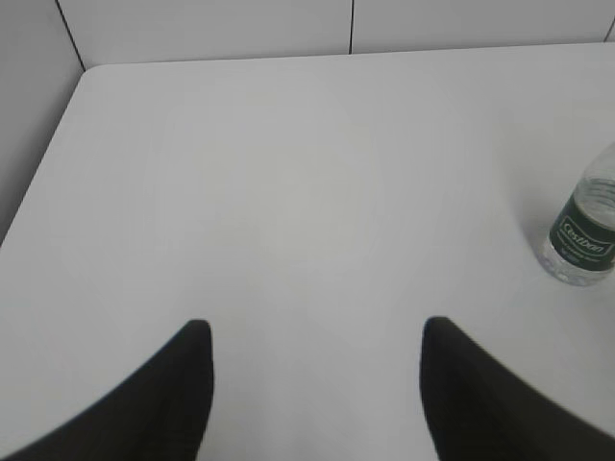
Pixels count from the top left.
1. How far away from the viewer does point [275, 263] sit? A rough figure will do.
0.45 m.
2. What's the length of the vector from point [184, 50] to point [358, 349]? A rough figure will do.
0.54 m.
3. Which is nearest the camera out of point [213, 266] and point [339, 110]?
Point [213, 266].
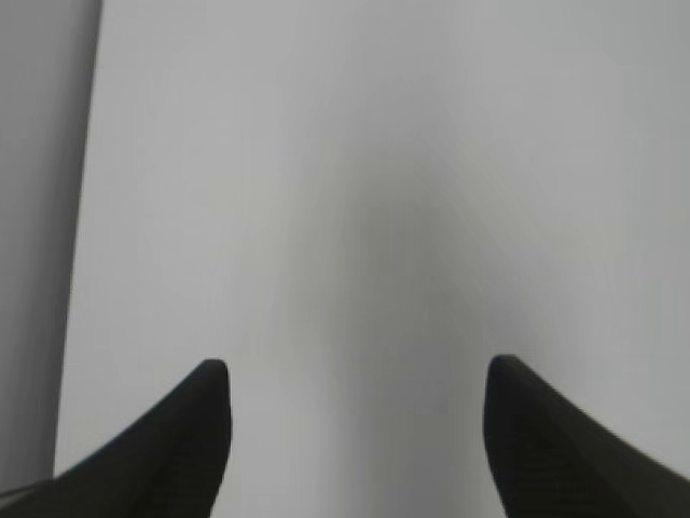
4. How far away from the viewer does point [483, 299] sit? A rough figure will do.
0.26 m.
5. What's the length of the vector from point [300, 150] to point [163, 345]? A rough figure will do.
0.14 m.
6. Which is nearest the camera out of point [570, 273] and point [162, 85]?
Point [570, 273].
